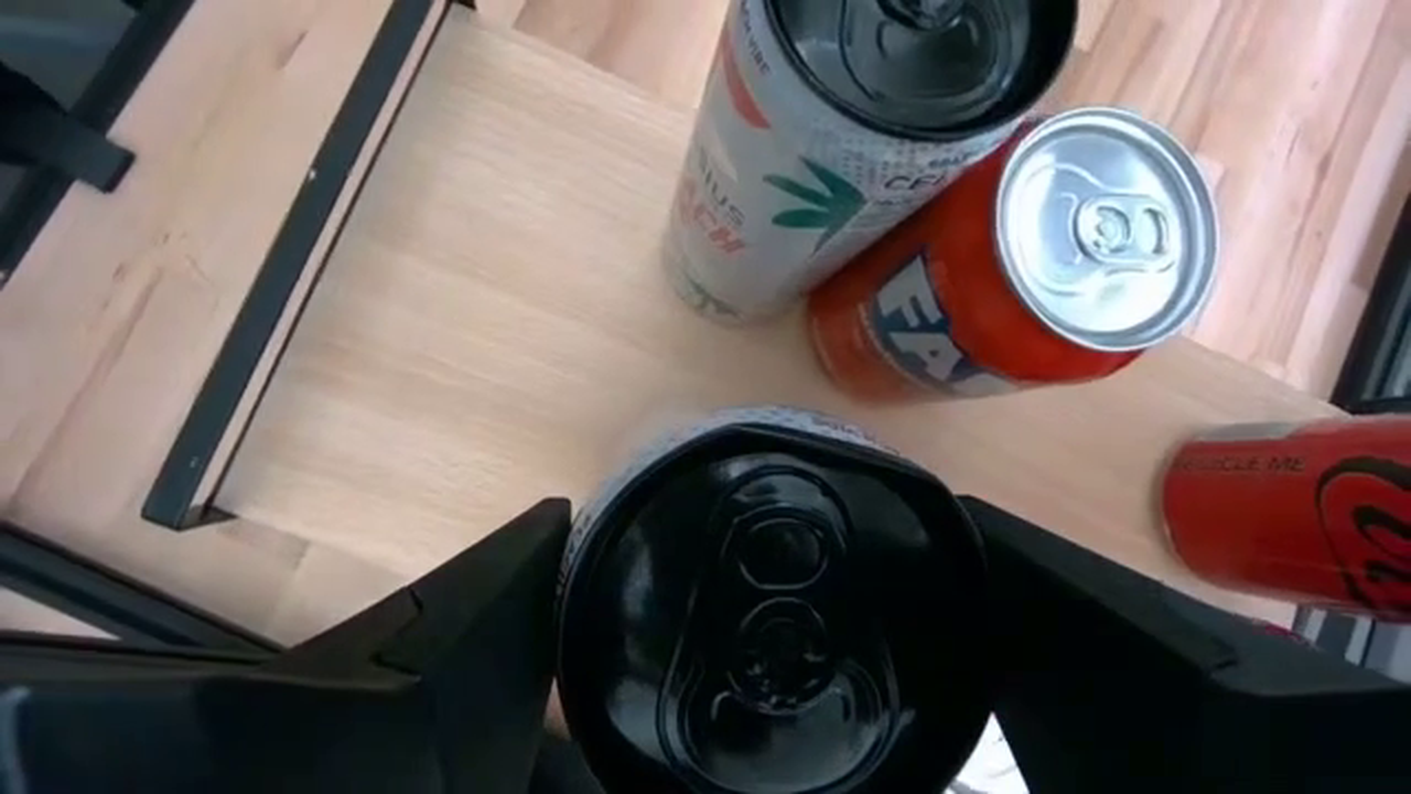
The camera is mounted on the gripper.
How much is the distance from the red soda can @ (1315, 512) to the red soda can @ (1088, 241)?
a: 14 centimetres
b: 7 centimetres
a: 14 centimetres
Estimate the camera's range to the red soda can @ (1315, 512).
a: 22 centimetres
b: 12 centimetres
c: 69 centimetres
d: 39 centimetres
a: 22 centimetres
